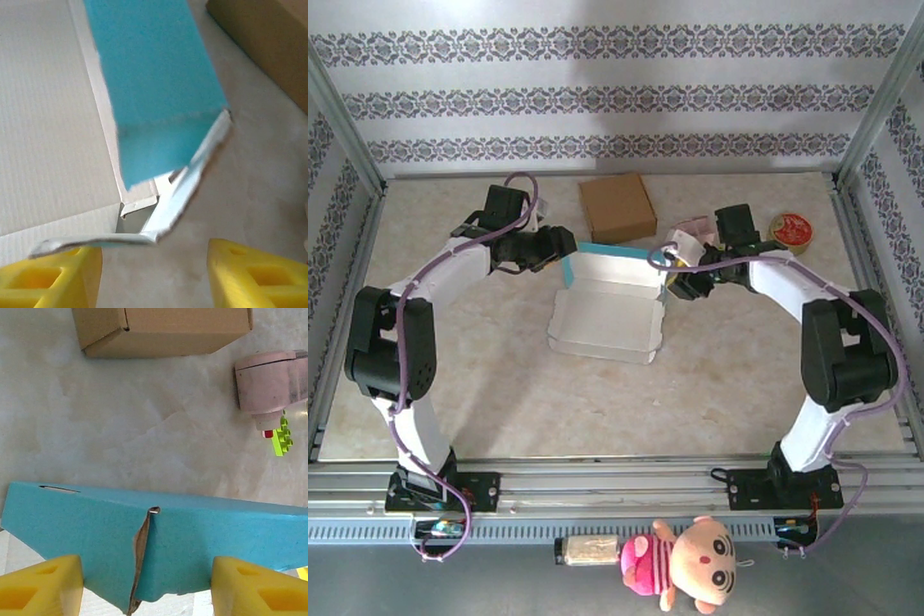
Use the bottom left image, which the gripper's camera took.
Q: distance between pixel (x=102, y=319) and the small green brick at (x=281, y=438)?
0.301 meters.
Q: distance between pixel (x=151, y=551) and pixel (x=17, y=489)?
0.108 meters.
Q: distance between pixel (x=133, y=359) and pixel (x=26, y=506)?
0.153 meters.
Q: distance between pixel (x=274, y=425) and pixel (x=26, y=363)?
0.260 meters.
